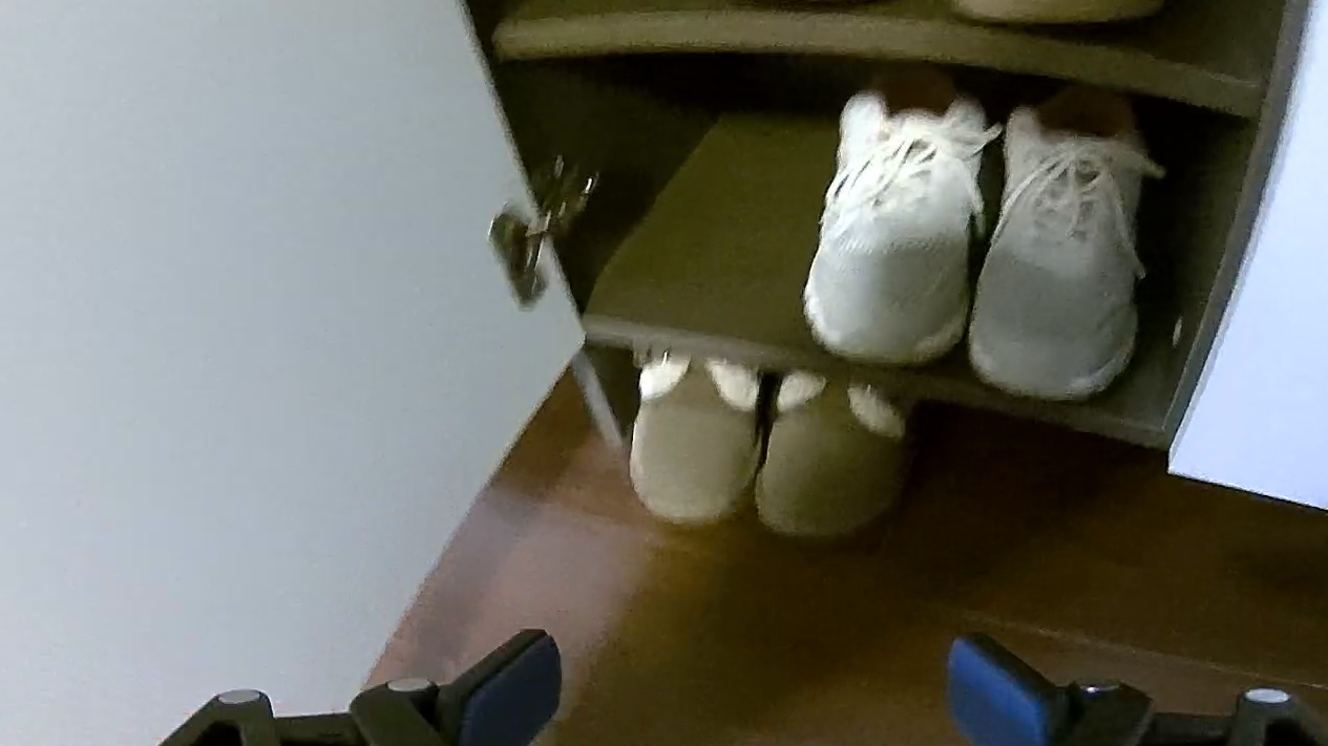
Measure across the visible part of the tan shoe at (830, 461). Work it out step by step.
Real span: about 9.2 cm
Opposite edges: (767, 446), (903, 479)
Apparent span = sqrt((903 - 767)^2 + (479 - 446)^2) = 140 px
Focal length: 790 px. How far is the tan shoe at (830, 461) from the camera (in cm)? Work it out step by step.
Depth = focal length * real span / apparent span = 790 * 9.2 / 140 = 51.9 cm
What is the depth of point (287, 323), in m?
0.30
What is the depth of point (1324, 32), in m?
0.19
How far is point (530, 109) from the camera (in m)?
0.41
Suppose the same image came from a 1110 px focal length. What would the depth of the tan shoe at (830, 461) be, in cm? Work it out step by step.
Depth = focal length * real span / apparent span = 1110 * 9.2 / 140 = 72.9 cm
